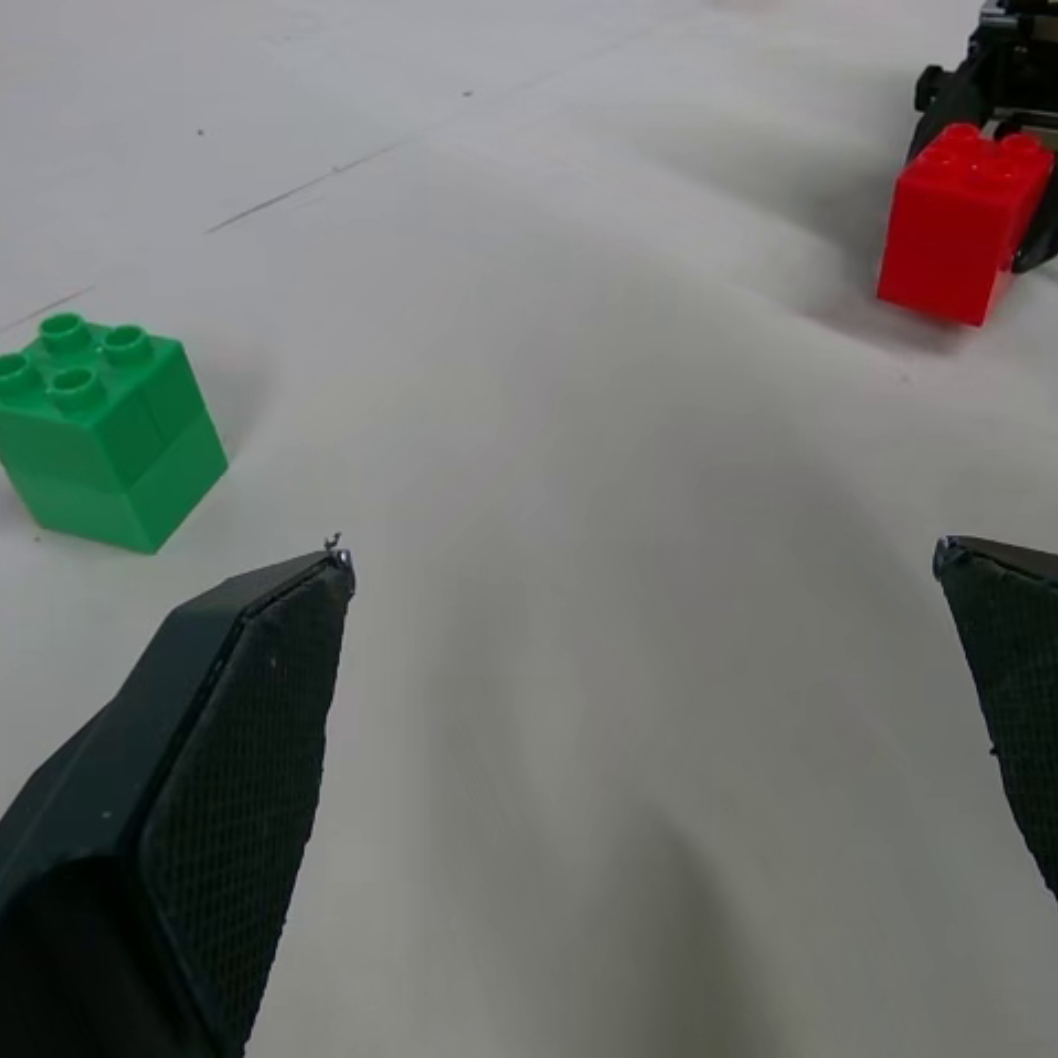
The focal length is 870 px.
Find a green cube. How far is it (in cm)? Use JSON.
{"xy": [98, 433], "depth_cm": 18.7}
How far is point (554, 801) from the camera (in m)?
0.165
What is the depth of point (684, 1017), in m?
0.138
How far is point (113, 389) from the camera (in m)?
0.193
